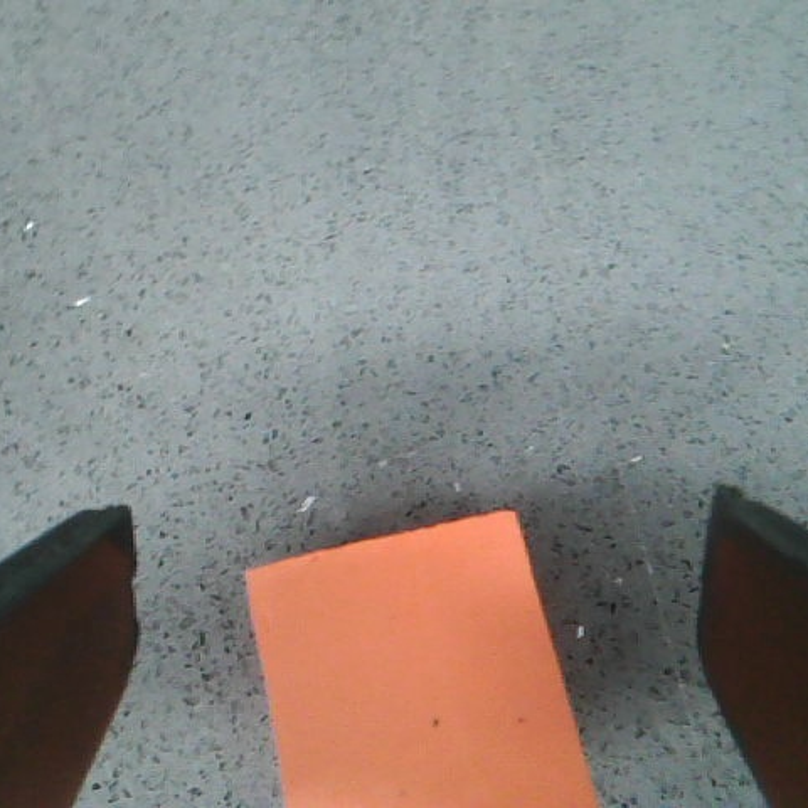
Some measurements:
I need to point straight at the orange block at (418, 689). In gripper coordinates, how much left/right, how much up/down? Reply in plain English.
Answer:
Move 1 mm to the right and 43 mm down.
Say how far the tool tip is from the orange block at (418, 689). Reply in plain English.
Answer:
About 54 mm from the orange block at (418, 689).
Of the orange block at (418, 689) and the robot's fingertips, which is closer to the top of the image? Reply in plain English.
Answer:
The robot's fingertips are nearer the top of the image than the orange block at (418, 689).
